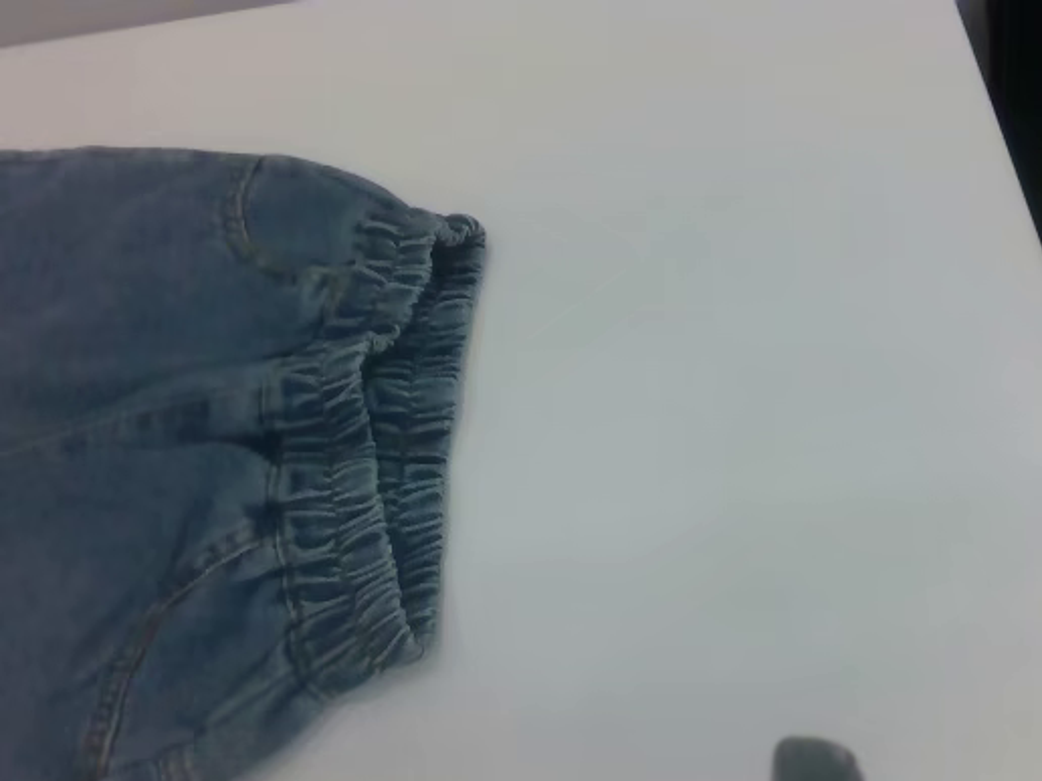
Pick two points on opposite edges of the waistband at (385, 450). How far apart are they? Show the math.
Real size ≈ 6.9 cm
Edges: (282, 437), (448, 459)
Size in pixels = √((448 - 282)² + (459 - 437)²) = 167 px
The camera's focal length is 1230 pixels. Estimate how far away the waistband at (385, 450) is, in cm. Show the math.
Depth = focal length · real size / size in pixels = 1230 · 6.9 / 167 = 50.8 cm
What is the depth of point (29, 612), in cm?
47.8
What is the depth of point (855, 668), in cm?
43.3
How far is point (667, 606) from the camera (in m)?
0.45
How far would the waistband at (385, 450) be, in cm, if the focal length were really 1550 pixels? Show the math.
Depth = focal length · real size / size in pixels = 1550 · 6.9 / 167 = 64.0 cm
